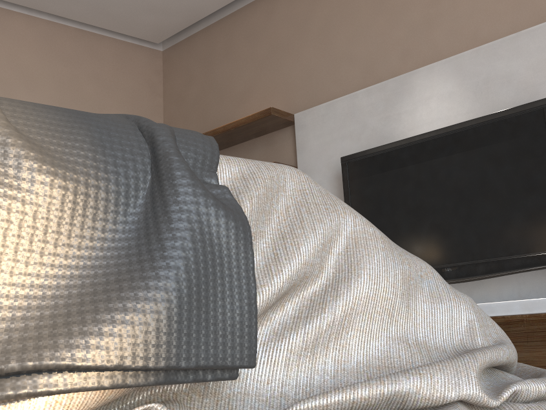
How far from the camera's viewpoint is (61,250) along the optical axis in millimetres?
439

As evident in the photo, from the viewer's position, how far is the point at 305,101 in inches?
134

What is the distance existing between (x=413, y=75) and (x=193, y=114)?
1.83 meters

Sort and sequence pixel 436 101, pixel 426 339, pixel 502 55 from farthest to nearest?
pixel 436 101
pixel 502 55
pixel 426 339

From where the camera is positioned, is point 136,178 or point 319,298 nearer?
point 136,178

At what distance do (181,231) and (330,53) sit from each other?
3011mm

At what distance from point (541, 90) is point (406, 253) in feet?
6.82

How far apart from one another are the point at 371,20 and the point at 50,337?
304 centimetres

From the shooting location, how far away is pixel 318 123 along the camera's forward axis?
3.27 meters

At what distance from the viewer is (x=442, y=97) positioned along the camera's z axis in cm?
272

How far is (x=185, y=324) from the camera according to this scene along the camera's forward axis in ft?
1.45

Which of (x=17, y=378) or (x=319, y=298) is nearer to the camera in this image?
(x=17, y=378)

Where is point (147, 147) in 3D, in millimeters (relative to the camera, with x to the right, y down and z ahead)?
(-114, -53, 537)

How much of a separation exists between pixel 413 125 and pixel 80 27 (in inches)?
102

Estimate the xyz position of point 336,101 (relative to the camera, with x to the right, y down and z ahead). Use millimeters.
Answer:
(362, -587, 3190)

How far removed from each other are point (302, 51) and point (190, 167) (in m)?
3.07

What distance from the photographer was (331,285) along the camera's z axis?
1.91 ft

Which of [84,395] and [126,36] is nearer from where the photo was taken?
[84,395]

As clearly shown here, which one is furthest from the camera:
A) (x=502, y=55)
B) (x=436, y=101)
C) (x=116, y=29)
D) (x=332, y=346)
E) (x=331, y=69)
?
(x=116, y=29)

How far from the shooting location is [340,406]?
48 centimetres

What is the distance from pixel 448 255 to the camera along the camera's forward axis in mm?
2465

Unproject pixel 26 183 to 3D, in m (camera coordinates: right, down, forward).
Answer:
(-0.18, -0.02, 0.44)

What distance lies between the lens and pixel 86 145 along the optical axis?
0.49 meters
